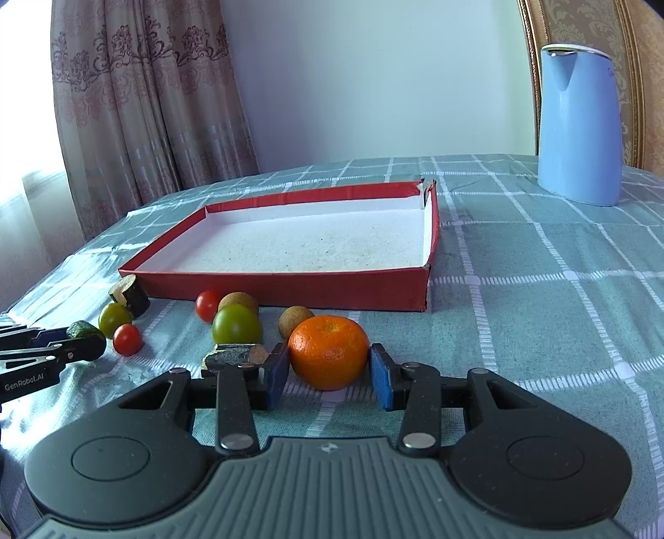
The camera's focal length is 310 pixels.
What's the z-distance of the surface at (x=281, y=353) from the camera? ~125 mm
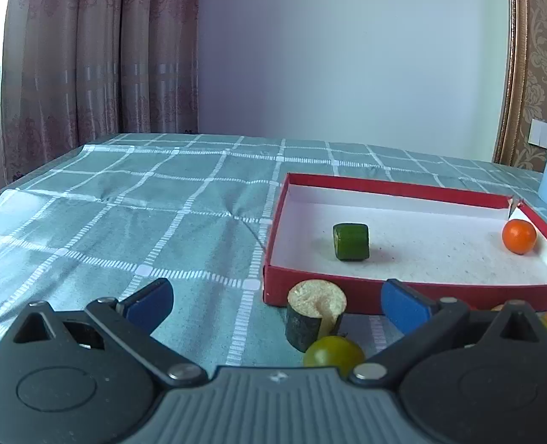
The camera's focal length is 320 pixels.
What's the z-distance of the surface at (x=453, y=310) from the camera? ~85 mm
